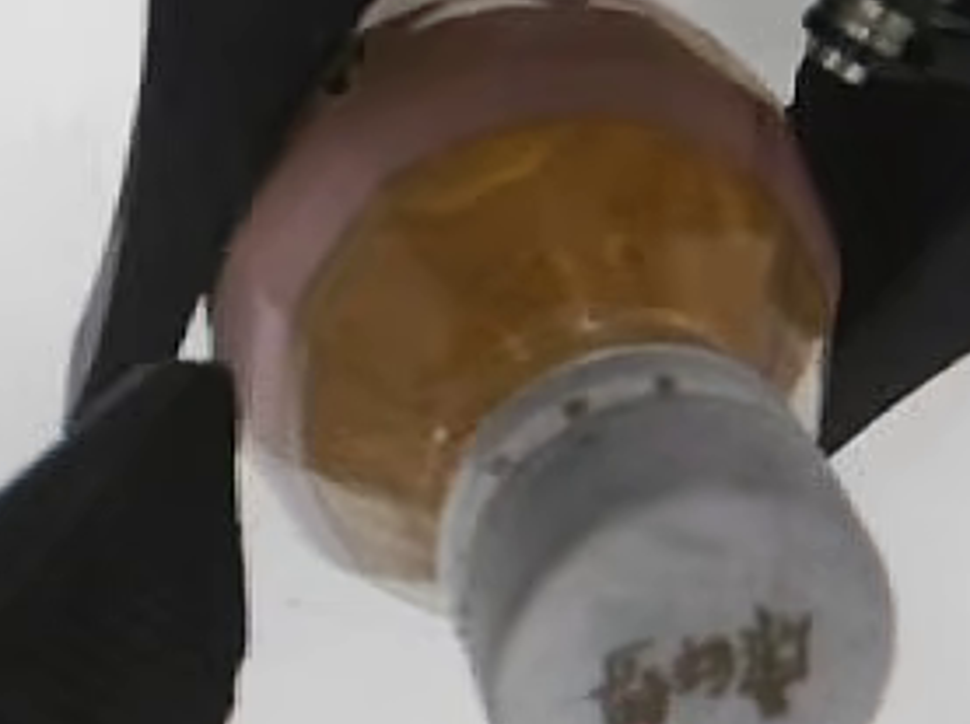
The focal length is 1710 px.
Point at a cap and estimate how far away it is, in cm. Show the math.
Pixel: (667, 578)
Edge pixels: (480, 686), (849, 501)
Apparent size = sqrt((849 - 480)**2 + (686 - 501)**2) = 413 px
Real size ~ 2.8 cm
Depth = focal length * real size / apparent size = 1710 * 2.8 / 413 = 11.6 cm
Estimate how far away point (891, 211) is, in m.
0.191
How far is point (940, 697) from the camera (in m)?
0.398
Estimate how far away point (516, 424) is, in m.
0.130
